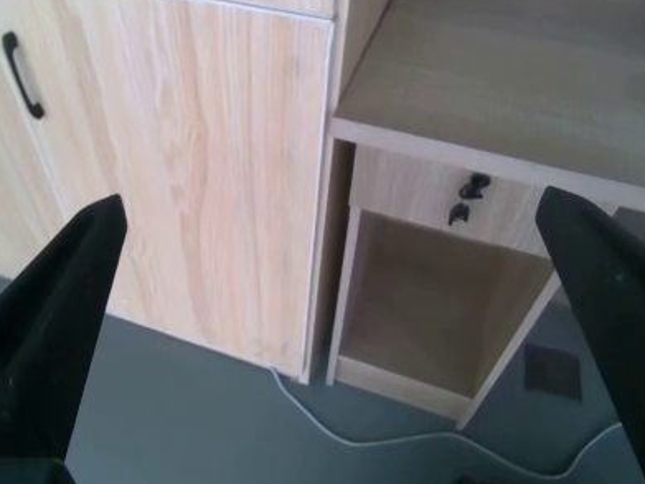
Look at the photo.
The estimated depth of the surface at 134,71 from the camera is 60.4 cm.
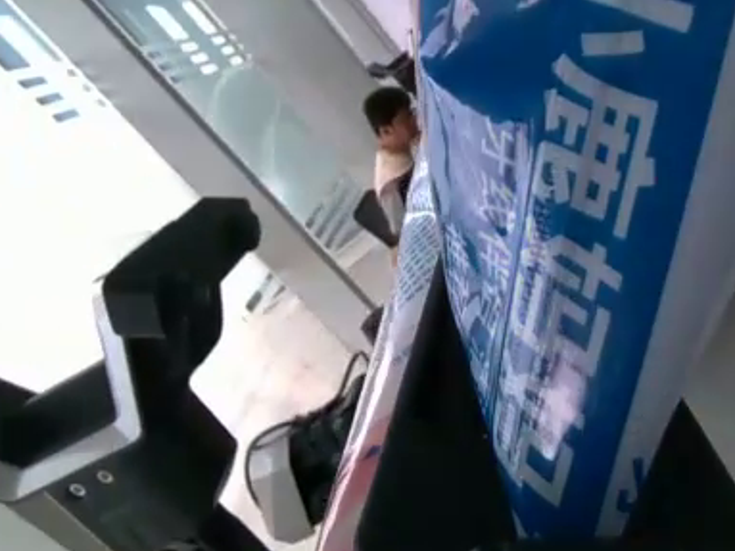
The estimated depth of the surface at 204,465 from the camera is 33.7 cm.
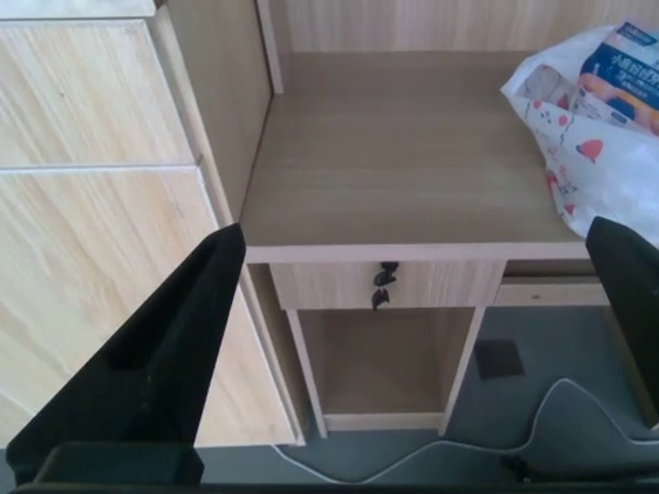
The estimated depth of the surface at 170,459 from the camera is 7.0 cm.
